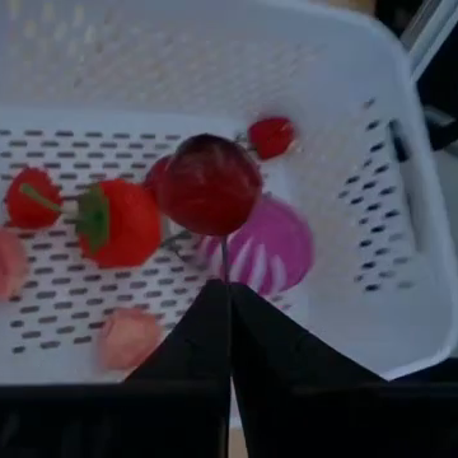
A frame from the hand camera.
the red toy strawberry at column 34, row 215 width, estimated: 2.3 centimetres
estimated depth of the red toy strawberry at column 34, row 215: 17.8 centimetres
